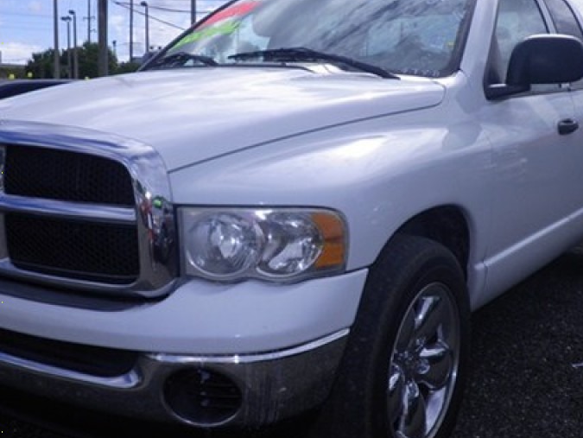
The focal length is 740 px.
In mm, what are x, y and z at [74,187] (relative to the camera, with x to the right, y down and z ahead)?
(-596, -88, 2012)

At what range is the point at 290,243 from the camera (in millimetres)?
1966

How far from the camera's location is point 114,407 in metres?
1.95

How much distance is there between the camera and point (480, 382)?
3377 mm

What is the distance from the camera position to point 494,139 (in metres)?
2.89

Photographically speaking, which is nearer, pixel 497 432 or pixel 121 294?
pixel 121 294

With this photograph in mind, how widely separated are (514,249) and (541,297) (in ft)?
5.47

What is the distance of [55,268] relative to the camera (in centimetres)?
207

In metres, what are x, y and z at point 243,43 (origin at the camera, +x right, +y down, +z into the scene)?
(-0.22, -0.82, 3.45)

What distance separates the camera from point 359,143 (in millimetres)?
2306

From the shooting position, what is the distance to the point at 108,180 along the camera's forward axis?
197 centimetres

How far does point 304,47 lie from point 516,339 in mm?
1911

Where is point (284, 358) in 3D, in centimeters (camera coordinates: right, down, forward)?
(-2, 35, 189)

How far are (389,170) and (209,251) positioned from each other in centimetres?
62

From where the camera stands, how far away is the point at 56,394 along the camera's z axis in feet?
6.61

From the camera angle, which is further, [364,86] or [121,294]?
[364,86]

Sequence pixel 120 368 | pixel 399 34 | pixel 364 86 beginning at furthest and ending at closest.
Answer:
pixel 399 34
pixel 364 86
pixel 120 368

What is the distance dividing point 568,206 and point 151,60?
2.21 m

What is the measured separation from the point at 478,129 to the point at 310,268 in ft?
3.89

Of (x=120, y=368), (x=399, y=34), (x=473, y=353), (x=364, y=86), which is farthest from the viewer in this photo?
(x=473, y=353)

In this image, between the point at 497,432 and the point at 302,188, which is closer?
the point at 302,188

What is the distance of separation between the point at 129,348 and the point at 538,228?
219 centimetres

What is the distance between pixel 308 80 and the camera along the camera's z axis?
276cm
